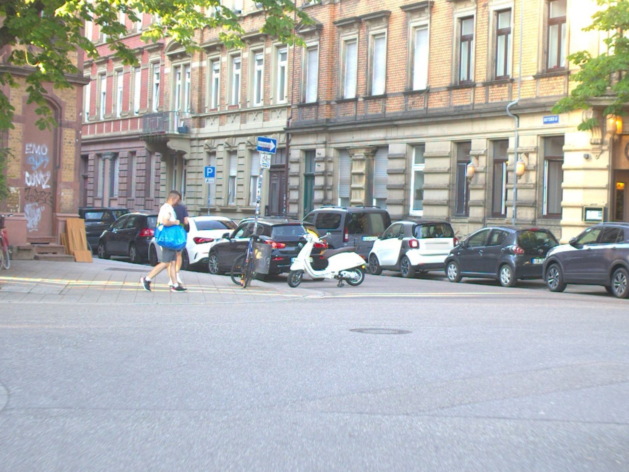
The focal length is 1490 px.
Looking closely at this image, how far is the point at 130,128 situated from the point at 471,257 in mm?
37883

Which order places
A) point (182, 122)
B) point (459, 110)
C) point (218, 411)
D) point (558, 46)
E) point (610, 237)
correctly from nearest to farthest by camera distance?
point (218, 411) → point (610, 237) → point (558, 46) → point (459, 110) → point (182, 122)

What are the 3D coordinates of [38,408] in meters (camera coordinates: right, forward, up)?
(-2.06, 11.15, -1.28)

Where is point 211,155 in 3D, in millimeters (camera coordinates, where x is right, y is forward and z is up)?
(-4359, 62955, 3372)

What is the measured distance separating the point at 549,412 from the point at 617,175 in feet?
88.9

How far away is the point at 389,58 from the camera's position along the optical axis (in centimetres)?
4935

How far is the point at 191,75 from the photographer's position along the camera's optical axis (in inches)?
2588

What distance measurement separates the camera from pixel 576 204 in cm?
3888

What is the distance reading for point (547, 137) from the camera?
40268 mm

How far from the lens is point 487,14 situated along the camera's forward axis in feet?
143

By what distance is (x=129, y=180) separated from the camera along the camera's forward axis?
241 feet

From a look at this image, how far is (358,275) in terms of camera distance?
105 ft

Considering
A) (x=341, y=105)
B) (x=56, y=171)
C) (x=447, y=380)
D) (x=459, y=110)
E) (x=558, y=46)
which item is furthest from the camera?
(x=341, y=105)

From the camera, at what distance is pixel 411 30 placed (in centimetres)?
4772

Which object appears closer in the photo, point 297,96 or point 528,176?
point 528,176

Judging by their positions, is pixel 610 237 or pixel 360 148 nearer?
pixel 610 237

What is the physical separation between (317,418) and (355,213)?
3194cm

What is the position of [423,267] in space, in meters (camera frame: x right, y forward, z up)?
(2.85, 39.26, -0.82)

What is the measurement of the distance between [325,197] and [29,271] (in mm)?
23937

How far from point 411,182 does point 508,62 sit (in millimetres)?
6224

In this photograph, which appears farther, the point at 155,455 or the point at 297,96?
the point at 297,96

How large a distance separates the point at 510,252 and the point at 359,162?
51.5 ft

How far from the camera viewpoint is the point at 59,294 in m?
25.0
